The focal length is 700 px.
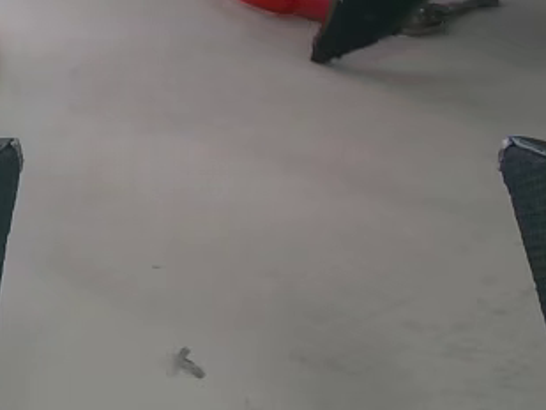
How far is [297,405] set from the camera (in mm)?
141

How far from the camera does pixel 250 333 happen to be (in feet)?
0.503

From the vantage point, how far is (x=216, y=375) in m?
0.145

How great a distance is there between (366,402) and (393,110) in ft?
0.331

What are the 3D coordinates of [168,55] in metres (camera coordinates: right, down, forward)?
(-0.036, -0.052, 0.237)

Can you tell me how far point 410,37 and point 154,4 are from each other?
0.322 feet

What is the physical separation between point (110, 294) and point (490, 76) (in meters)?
0.144

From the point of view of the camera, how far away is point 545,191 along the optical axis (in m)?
0.095

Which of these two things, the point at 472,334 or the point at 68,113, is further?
the point at 68,113

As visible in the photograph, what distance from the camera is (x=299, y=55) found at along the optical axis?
0.781 ft

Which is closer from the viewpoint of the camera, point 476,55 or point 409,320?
point 409,320

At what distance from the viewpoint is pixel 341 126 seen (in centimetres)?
21.0

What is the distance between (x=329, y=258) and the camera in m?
0.171

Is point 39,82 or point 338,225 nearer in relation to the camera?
point 338,225

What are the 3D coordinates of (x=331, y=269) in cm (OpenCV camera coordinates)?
(1.3, 1.5, 16.8)

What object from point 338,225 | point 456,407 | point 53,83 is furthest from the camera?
point 53,83

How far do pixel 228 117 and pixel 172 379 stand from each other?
0.300 feet

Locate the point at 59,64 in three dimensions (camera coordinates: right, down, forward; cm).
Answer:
(-7.4, -4.9, 23.4)

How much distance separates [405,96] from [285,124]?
41mm

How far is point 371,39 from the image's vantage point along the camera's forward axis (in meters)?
0.228

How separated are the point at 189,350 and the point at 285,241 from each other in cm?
3.9

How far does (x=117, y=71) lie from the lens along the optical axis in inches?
9.05

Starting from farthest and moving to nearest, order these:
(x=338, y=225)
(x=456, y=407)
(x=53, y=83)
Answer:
(x=53, y=83)
(x=338, y=225)
(x=456, y=407)
